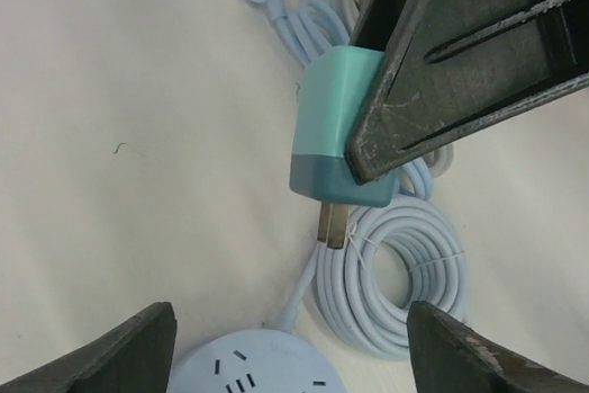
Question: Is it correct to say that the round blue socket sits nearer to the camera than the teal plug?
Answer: no

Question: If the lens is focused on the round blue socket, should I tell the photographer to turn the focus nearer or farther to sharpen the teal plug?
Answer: nearer

